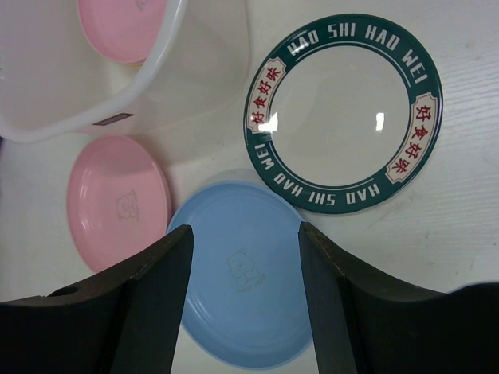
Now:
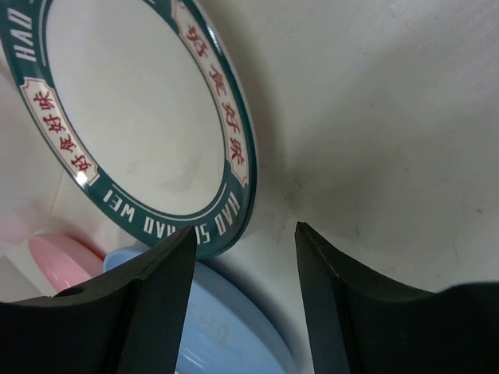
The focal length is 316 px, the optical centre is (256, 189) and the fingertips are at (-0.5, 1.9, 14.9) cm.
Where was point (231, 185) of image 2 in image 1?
[379, 180]
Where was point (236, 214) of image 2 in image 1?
[373, 195]
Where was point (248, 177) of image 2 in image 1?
[402, 180]
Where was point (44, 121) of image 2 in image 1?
[260, 82]
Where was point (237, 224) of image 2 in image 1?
[370, 201]
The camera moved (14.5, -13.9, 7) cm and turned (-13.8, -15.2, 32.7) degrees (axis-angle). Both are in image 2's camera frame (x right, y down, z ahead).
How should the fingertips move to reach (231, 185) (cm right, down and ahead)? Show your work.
In image 1: (379, 180)
Lens distortion: small
With the camera's turn undone = (379, 180) rotated by (13.8, 15.2, -32.7) degrees = (442, -10)
Disparity in x = 442 - 231 = 211 px
Pixels from centre = 442 - 256 = 186 px
Depth = (focal length * move right - pixels from centre * move ahead) / disparity = (316 * 14.5 - 186 * 7) / 211 = (4582 - 1302) / 211 = 3280 / 211 = 15.5 cm
Right of the camera = (x - centre x) * depth / focal length = (231 - 256) * 15.5 / 316 = -1.2 cm
Down from the camera = (y - centre y) * depth / focal length = (185 - 189) * 15.5 / 316 = -0.2 cm
From the fingertips = (right, down, depth) - fingertips = (-1.2, -0.2, 15.5) - (-0.5, 1.9, 14.9) = (-0.7, -2.1, 0.6) cm
Between the fingers? no
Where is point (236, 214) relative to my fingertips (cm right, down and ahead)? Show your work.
In image 1: (373, 195)
Lens distortion: small
With the camera's turn undone = (373, 195) rotated by (13.8, 15.2, -32.7) degrees = (443, 11)
Disparity in x = 443 - 236 = 207 px
Pixels from centre = 443 - 256 = 187 px
Depth = (focal length * move right - pixels from centre * move ahead) / disparity = (316 * 14.5 - 187 * 7) / 207 = (4582 - 1309) / 207 = 3273 / 207 = 15.8 cm
Right of the camera = (x - centre x) * depth / focal length = (236 - 256) * 15.8 / 316 = -1.0 cm
Down from the camera = (y - centre y) * depth / focal length = (214 - 189) * 15.8 / 316 = 1.2 cm
From the fingertips = (right, down, depth) - fingertips = (-1.0, 1.2, 15.8) - (-0.5, 1.9, 14.9) = (-0.5, -0.7, 0.9) cm
Between the fingers? maybe
